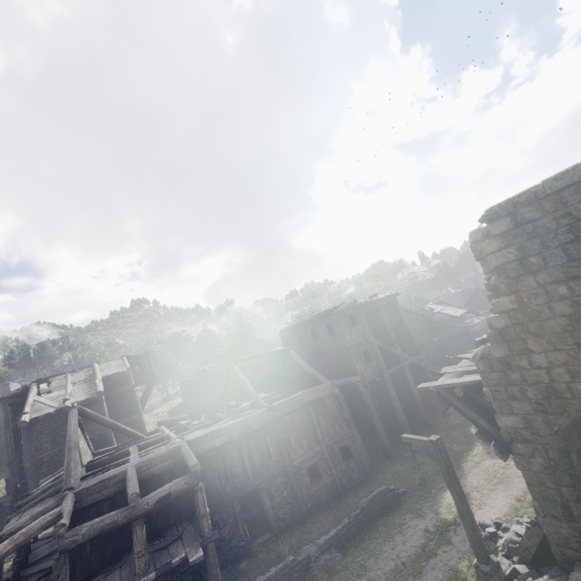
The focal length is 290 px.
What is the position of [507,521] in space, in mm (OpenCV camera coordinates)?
(8361, 8922, 11219)

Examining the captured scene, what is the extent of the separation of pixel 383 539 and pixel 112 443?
70.4 ft

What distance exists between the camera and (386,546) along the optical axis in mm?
11570

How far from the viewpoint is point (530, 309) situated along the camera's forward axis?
778 centimetres

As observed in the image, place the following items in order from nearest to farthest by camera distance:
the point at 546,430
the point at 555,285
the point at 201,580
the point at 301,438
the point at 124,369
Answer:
the point at 555,285, the point at 546,430, the point at 201,580, the point at 301,438, the point at 124,369

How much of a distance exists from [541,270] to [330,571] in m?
12.9

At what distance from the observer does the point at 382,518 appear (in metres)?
13.6

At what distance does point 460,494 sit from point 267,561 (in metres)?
9.17

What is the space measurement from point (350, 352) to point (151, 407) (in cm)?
3742

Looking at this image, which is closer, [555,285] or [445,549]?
[555,285]

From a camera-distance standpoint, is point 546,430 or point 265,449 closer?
point 546,430

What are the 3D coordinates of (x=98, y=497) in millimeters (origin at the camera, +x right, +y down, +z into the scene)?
(-7900, 8535, 11953)

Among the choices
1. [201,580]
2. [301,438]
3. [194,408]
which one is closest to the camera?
[201,580]

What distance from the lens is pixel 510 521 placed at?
11.2m

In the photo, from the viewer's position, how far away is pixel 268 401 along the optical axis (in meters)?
18.8

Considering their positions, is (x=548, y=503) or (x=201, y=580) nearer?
(x=548, y=503)

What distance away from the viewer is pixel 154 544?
10.8 meters

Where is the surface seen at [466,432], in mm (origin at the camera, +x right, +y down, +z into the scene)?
(11999, 9705, 19844)

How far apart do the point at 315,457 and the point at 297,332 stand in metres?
11.4

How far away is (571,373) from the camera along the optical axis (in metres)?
7.36

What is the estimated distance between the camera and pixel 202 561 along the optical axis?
12391mm

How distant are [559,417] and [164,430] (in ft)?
66.7

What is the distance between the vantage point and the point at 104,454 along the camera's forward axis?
17656mm
